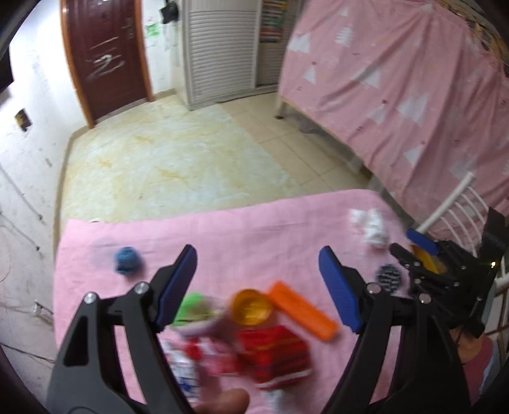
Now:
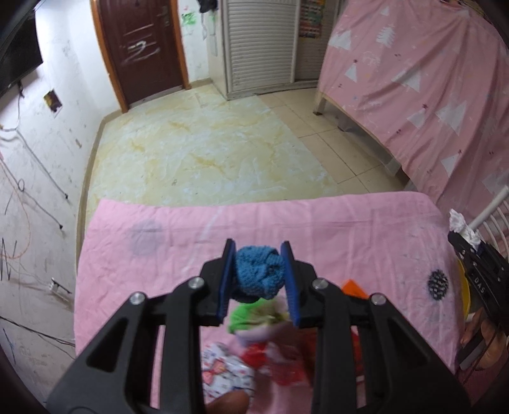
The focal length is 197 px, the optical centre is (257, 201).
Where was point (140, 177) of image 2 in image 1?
[108, 193]
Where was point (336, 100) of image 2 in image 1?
[296, 102]
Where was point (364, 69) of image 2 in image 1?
[322, 71]
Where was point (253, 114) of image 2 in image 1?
[215, 123]
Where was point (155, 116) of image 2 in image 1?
[121, 130]
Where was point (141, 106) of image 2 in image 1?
[107, 120]
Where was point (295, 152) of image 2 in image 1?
[256, 157]
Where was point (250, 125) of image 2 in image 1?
[211, 135]
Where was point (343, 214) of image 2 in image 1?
[276, 218]
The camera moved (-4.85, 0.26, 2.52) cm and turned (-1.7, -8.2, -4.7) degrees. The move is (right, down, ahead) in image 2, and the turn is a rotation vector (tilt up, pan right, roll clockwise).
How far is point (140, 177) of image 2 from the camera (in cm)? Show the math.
Match in image 1: (108, 193)
Lens distortion: too large to triangulate
Estimated depth: about 124.5 cm
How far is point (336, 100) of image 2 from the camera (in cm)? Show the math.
Match in image 1: (296, 102)
Lens distortion: too large to triangulate
Estimated depth: about 134.8 cm
